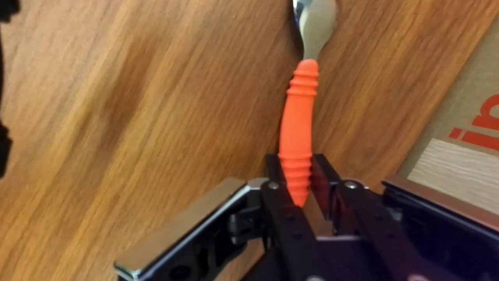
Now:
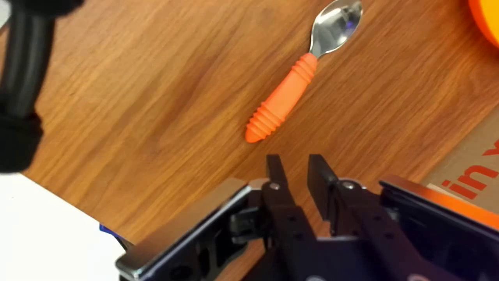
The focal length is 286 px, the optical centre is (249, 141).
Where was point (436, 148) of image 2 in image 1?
[427, 84]
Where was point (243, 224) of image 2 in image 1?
on the gripper
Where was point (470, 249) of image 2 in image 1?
on the gripper
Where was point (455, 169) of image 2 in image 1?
[465, 109]
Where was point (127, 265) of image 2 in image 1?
on the gripper
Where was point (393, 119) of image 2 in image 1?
[345, 58]
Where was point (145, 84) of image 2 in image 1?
out of view
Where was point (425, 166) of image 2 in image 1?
[418, 115]
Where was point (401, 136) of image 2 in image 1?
[367, 81]
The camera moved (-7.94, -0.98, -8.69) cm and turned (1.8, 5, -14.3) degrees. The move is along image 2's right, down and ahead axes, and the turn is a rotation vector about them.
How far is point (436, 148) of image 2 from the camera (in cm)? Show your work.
Same point in image 1: (427, 84)
Lens distortion: small
With the camera's turn undone = (427, 84) rotated by (-1.8, -5, 14.3) degrees = (401, 136)
Shift in x = 401 - 436 = -35 px
Pixels from centre = 401 - 249 = 152 px
Depth = (focal length × move right - pixels from centre × move ahead) / shift = (286 × (-7.94) - 152 × (-8.69)) / (-35) = (-2270.84 - (-1320.88)) / (-35) = -949.96 / (-35) = 27.1 cm
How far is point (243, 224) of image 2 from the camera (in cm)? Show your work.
Same point in image 1: it moves with the camera, so can't triangulate
Depth ≈ 11.7 cm
